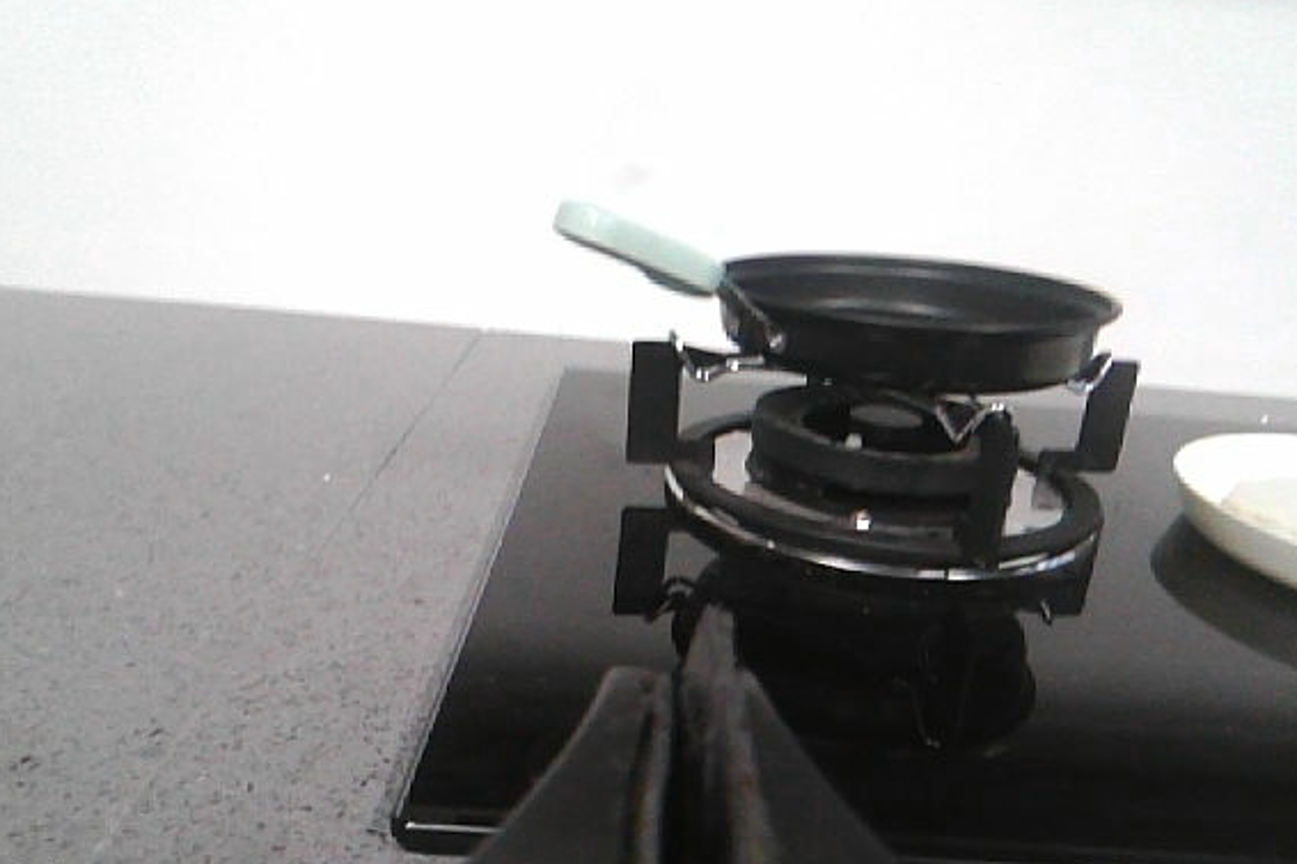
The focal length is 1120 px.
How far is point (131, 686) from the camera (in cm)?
30.1
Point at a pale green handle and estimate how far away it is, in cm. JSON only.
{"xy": [672, 262], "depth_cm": 36.5}
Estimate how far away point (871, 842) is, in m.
0.084
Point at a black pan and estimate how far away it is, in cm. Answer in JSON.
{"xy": [988, 347], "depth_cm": 36.7}
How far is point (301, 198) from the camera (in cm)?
68.8
